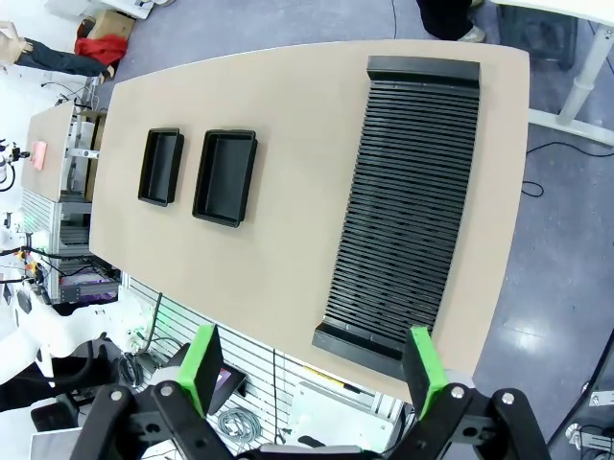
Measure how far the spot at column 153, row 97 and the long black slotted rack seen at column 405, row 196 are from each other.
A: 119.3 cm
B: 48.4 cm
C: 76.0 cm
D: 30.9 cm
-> C: 76.0 cm
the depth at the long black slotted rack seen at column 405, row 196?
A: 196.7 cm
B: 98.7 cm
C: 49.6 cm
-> C: 49.6 cm
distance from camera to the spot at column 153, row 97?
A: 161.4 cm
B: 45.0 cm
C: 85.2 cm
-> C: 85.2 cm
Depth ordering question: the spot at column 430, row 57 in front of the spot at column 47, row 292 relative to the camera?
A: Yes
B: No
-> A: Yes
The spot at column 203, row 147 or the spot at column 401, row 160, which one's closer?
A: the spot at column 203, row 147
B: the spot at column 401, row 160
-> B: the spot at column 401, row 160
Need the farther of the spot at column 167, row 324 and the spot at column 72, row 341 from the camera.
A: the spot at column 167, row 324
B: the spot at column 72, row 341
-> A: the spot at column 167, row 324
